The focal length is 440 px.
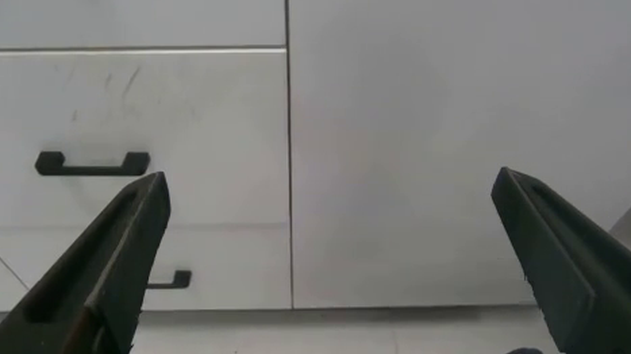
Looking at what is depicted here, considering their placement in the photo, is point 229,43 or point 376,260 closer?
point 229,43

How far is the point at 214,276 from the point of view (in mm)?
577

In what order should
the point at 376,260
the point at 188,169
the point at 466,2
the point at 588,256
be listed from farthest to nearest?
the point at 376,260 → the point at 188,169 → the point at 466,2 → the point at 588,256

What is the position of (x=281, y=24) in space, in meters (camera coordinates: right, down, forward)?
(-0.026, -0.112, 0.332)

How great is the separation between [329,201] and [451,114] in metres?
0.157

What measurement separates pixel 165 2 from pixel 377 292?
48.2 centimetres

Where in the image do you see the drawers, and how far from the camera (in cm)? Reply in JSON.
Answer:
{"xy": [87, 106], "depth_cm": 37.1}

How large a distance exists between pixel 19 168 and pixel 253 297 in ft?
1.124

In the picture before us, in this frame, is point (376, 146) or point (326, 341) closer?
point (376, 146)

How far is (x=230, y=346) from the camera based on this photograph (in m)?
0.710

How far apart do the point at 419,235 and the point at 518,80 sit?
0.224m

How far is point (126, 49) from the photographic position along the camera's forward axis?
0.340 meters

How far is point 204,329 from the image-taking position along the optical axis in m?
0.727

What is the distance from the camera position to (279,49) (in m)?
0.348

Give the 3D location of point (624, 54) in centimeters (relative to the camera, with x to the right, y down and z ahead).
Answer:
(25.4, -10.0, 37.6)

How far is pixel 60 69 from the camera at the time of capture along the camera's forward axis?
34.4 cm

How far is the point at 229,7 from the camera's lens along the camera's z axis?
0.320 metres

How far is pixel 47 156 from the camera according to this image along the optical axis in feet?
1.304
